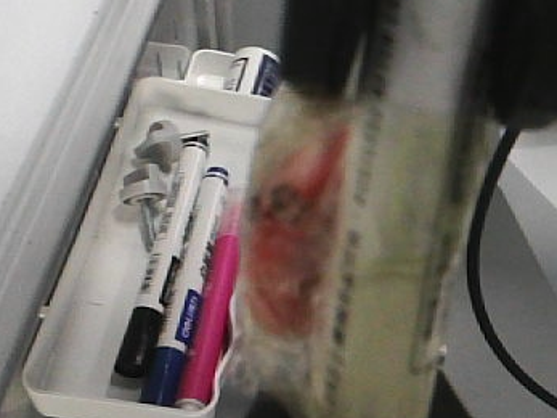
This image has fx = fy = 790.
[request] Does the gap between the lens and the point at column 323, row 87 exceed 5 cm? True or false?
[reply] true
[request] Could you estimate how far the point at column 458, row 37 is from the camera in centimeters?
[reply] around 7.3 cm
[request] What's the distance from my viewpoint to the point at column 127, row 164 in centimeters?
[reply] around 45.4 cm
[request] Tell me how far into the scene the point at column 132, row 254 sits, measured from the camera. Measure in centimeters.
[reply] around 43.0 cm
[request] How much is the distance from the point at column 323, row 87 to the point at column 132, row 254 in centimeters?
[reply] around 36.2 cm
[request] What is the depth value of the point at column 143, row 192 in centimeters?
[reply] around 43.2 cm
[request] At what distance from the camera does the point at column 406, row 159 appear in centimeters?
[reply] around 8.3 cm
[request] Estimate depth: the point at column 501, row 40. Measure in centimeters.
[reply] around 7.3 cm
